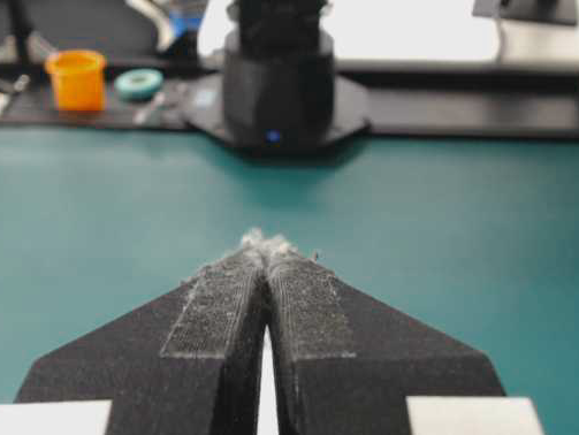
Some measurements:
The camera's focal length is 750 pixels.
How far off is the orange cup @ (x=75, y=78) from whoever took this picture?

From the viewpoint of this photo, the orange cup @ (x=75, y=78) is 83.8 centimeters away.

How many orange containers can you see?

I can see one orange container.

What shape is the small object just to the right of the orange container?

It is ring-shaped, with a hole in the middle.

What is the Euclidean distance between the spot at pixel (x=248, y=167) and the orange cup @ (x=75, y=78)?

The distance of the spot at pixel (x=248, y=167) from the orange cup @ (x=75, y=78) is about 23.0 centimeters.

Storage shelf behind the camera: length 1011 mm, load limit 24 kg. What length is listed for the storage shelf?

1011 mm

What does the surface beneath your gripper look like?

It is a flat, plain teal-green surface.

